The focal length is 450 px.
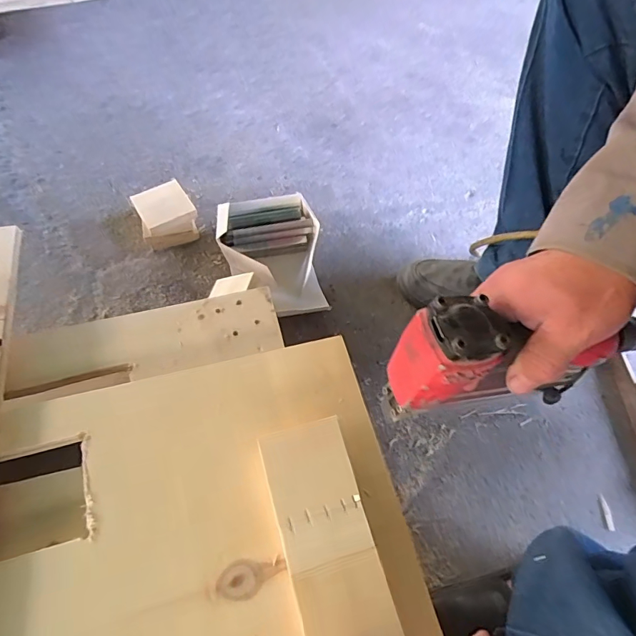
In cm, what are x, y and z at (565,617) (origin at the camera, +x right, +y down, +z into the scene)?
(15.8, 19.1, 28.5)

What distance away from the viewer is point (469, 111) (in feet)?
2.922

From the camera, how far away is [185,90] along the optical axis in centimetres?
86.6

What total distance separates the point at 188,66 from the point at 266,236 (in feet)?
1.601

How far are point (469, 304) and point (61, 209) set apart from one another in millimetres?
667

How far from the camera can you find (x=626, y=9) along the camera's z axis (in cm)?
35.8

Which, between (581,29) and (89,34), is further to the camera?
(89,34)

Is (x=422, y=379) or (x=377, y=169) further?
(x=377, y=169)

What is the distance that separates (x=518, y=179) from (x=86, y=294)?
589 millimetres

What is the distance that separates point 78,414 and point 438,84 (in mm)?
897

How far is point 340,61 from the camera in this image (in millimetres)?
939

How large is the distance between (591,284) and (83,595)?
1.425 ft

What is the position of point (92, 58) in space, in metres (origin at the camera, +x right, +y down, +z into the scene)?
(-0.449, -0.516, 0.890)

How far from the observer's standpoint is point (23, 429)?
15.99 inches

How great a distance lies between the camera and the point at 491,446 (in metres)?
0.556

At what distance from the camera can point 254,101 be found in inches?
34.00

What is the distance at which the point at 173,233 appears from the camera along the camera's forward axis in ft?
2.152

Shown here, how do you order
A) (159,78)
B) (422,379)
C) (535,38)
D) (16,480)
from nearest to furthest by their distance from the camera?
1. (422,379)
2. (16,480)
3. (535,38)
4. (159,78)

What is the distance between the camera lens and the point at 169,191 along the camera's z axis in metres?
0.662

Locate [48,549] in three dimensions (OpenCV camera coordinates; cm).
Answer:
(-21.9, 18.8, 36.2)

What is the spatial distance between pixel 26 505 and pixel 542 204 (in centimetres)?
60.3

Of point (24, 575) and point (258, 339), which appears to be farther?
point (258, 339)

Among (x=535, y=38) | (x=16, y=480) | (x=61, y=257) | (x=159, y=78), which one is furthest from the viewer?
(x=159, y=78)
